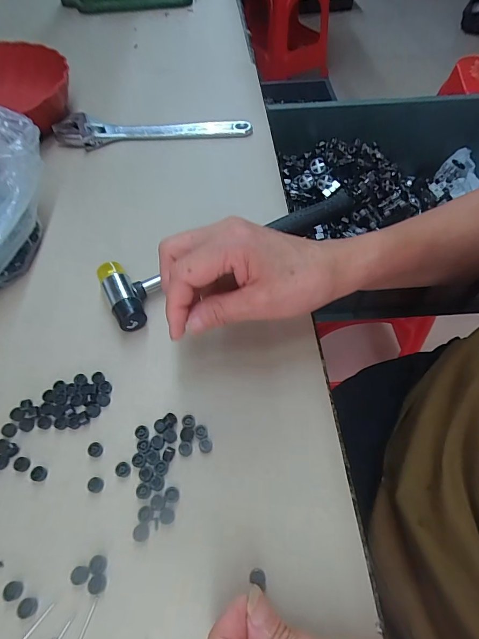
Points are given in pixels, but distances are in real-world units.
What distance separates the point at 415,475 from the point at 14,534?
10.50 inches

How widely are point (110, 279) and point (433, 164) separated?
2.340ft

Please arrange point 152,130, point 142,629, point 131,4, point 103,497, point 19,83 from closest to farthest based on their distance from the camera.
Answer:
point 142,629 → point 103,497 → point 152,130 → point 19,83 → point 131,4

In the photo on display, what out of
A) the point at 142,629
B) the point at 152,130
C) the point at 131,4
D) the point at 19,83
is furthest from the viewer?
the point at 131,4

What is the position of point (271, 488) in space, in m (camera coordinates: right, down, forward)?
(0.021, 0.107, 0.228)

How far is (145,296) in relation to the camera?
0.992 ft

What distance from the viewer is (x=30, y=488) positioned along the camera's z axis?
231 millimetres

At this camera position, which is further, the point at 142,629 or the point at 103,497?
the point at 103,497

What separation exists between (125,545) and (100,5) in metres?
0.895

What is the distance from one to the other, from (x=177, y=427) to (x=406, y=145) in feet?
2.254

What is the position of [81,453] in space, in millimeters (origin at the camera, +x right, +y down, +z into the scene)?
(-107, 91, 243)

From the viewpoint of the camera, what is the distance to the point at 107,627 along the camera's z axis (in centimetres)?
19.4

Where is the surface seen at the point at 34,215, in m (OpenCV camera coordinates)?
(-0.204, -0.104, 0.358)

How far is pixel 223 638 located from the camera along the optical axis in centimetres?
15.0

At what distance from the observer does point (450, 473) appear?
0.780 feet

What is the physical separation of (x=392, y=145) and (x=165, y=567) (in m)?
0.732

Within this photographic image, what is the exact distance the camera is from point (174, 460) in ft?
0.773

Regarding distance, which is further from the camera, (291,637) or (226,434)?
(226,434)

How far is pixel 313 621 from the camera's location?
0.190m

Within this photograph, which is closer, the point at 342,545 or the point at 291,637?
the point at 291,637

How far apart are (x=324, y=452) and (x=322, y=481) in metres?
0.018

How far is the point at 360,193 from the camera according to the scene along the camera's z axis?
0.549 metres

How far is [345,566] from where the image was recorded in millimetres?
205
